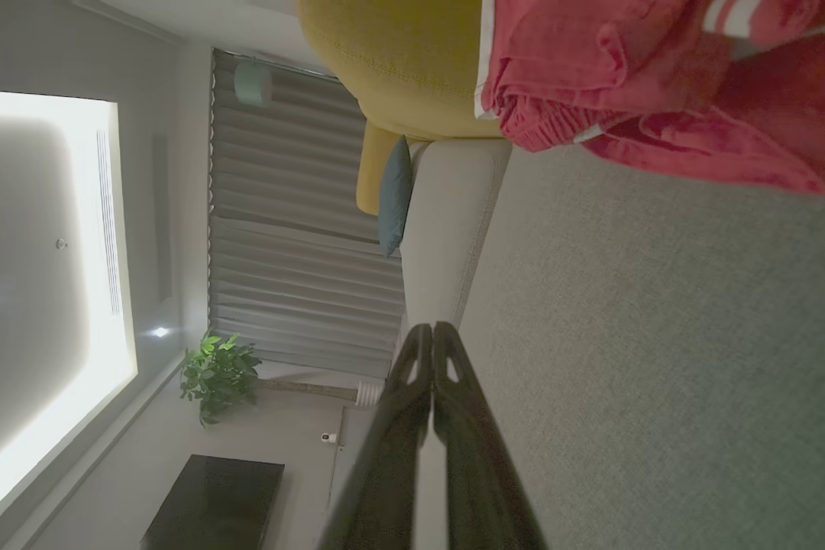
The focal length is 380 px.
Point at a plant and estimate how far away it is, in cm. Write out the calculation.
Location: (219, 375)
Endpoints: (200, 343), (234, 403)
Span in pixels = √((234 − 200)² + (403 − 343)²) = 69 px
Physical span ≈ 67.0 cm
Depth = focal length × physical span / span in pixels = 380 × 67.0 / 69 = 369.0 cm
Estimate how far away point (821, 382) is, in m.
0.107
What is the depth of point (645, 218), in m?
0.180
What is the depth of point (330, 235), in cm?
386.1
